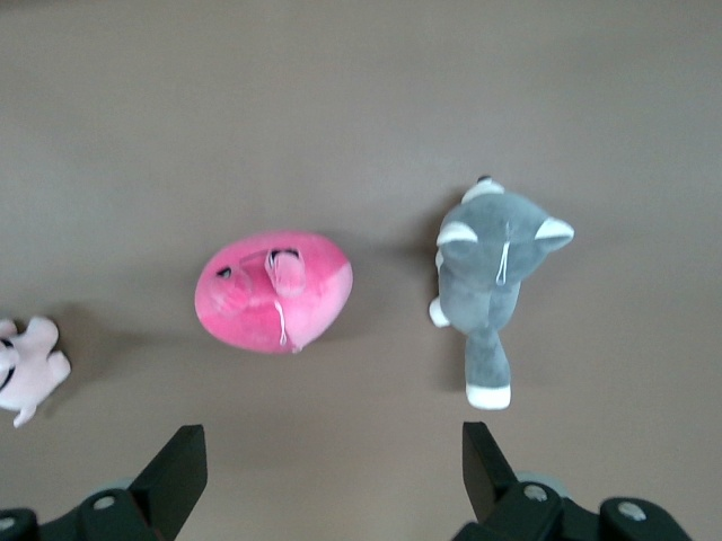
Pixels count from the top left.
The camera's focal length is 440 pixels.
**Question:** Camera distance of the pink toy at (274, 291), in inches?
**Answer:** approximately 17.5 inches

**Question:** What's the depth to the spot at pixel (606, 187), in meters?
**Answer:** approximately 0.595 meters

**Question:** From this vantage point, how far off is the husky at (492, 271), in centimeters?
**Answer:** approximately 46.4 centimeters

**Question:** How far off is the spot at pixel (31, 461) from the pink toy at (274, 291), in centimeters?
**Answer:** approximately 52.2 centimeters

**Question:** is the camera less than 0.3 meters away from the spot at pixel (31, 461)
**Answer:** no

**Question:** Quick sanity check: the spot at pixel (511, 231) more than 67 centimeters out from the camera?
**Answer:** no

